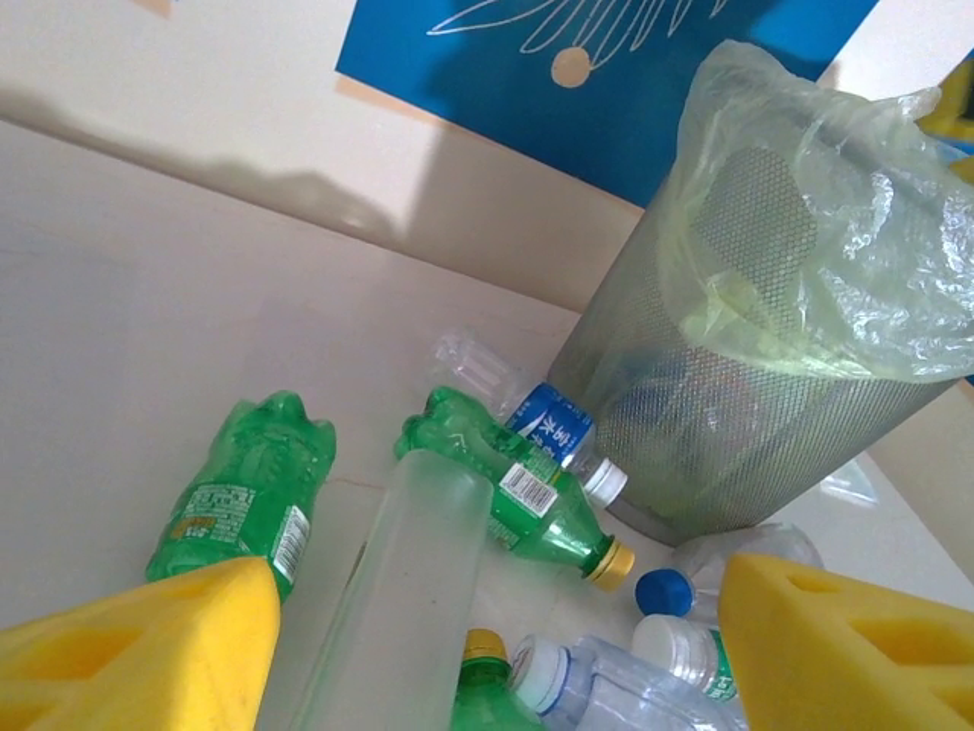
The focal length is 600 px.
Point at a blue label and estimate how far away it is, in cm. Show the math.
Location: (550, 419)
Endpoints: (523, 402), (580, 443)
Apparent span = √((580 - 523)² + (443 - 402)²) = 70 px
Real span ≈ 4.6 cm
Depth = focal length × real span / apparent span = 600 × 4.6 / 70 = 39.4 cm
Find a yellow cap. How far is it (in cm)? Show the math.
Location: (617, 562)
Endpoints: (599, 587), (628, 547)
Apparent span = √((628 - 599)² + (587 - 547)²) = 49 px
Real span ≈ 2.9 cm
Depth = focal length × real span / apparent span = 600 × 2.9 / 49 = 35.5 cm
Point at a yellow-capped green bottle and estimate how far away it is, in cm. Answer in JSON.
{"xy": [484, 704], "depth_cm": 25.5}
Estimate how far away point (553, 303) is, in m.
0.698
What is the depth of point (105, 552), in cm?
26.7
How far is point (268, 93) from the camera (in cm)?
50.8
